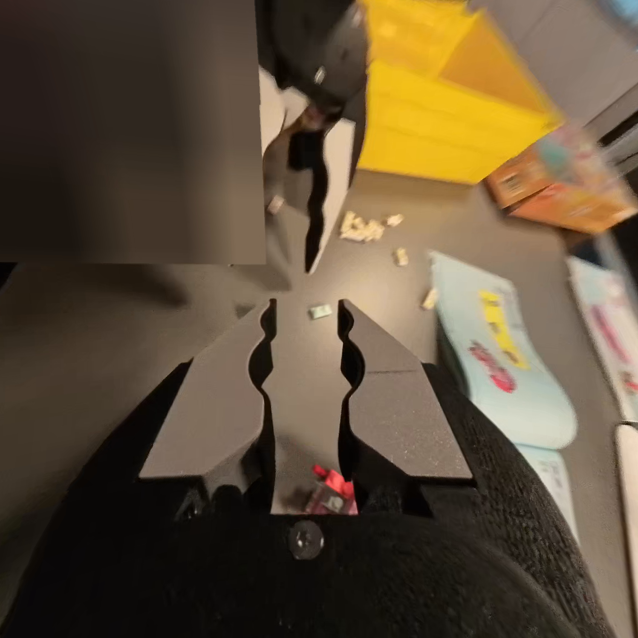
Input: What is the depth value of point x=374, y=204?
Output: 33.0 cm.
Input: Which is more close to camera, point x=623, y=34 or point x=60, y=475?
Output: Point x=60, y=475.
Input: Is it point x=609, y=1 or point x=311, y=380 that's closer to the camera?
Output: Point x=311, y=380.
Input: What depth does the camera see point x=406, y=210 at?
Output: 35.2 cm.
